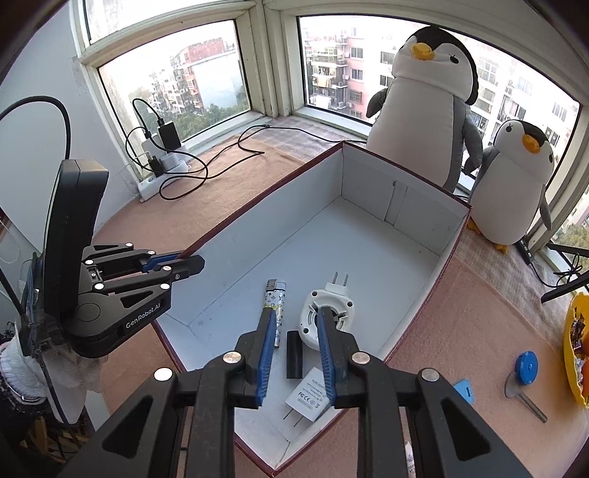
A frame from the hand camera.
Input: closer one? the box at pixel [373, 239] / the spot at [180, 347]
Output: The spot at [180, 347]
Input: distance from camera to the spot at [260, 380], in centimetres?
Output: About 7 centimetres
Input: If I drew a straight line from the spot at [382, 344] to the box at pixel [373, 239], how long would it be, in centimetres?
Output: About 15 centimetres
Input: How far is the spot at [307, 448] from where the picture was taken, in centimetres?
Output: About 10 centimetres
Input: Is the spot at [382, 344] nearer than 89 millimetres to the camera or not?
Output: No
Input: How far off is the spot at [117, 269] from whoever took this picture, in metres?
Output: About 0.16 metres
